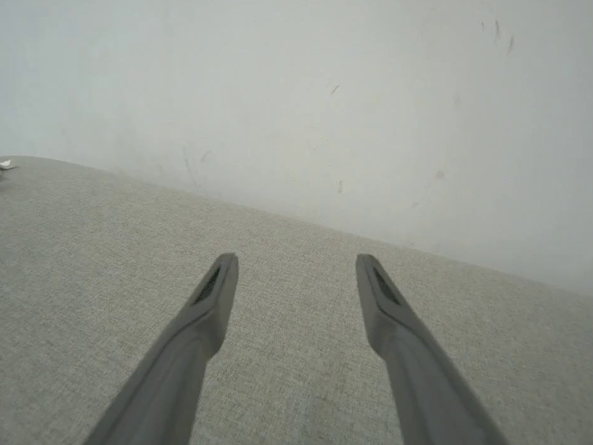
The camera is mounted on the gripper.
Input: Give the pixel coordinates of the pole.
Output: I don't see any pole in this image.
Input: Locate a pale wall and estimate the distance from the camera (centimetres).
Output: (300, 91), 41 cm
Input: What's the depth of the spot at pixel (319, 109) in this frame? A rough figure will do.
Output: around 42 cm
